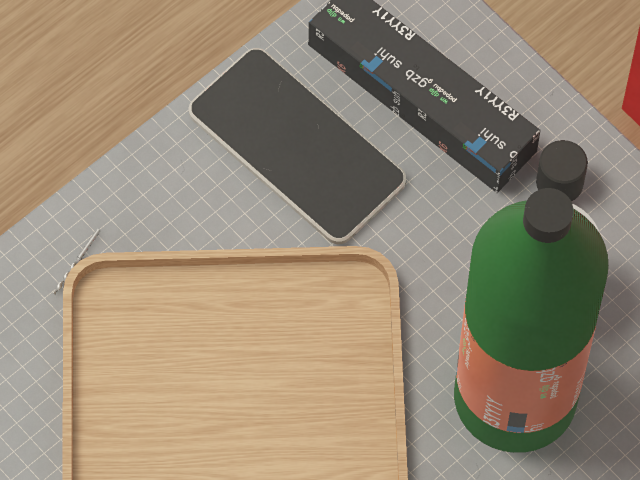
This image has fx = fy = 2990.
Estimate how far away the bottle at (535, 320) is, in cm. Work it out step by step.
Physical size ≈ 8.6 cm
Edges: (464, 310), (594, 329)
Apparent size = √((594 − 464)² + (329 − 310)²) = 131 px
Distance from the camera = focal length × physical size ÷ apparent size = 2990 × 8.6 ÷ 131 = 196.3 cm
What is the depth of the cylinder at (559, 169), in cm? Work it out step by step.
Physical size ≈ 3.4 cm
Edges: (539, 165), (585, 174)
Apparent size = √((585 − 539)² + (174 − 165)²) = 47 px
Distance from the camera = focal length × physical size ÷ apparent size = 2990 × 3.4 ÷ 47 = 216.3 cm
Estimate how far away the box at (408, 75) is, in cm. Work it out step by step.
Physical size ≈ 18.8 cm
Edges: (323, 8), (523, 165)
Apparent size = √((523 − 323)² + (165 − 8)²) = 254 px
Distance from the camera = focal length × physical size ÷ apparent size = 2990 × 18.8 ÷ 254 = 221.3 cm
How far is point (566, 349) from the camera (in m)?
1.941
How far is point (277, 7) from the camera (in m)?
3.156
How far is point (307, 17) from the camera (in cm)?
224.5
